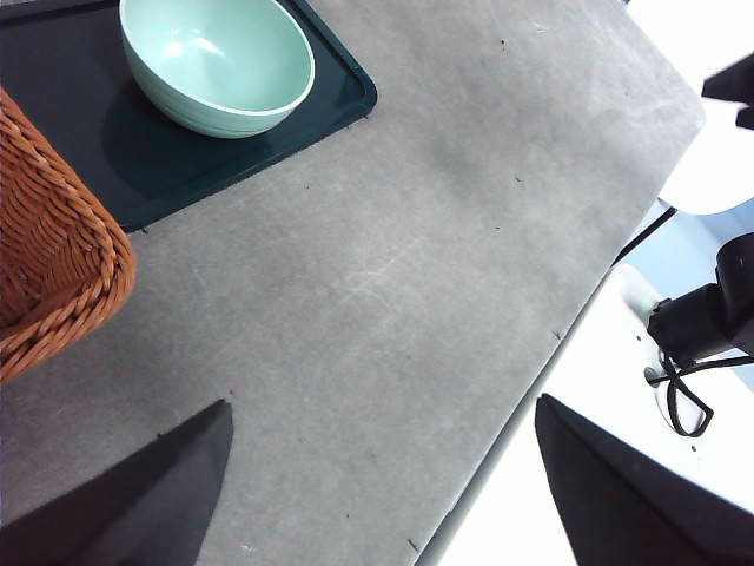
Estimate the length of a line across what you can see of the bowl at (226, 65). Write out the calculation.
Physical size: about 11.6 cm
Opposite edges: (131, 68), (313, 68)
Size in the image = 313 - 131 = 182 px
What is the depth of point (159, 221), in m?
0.330
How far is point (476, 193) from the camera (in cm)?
48.5
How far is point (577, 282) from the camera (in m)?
0.500
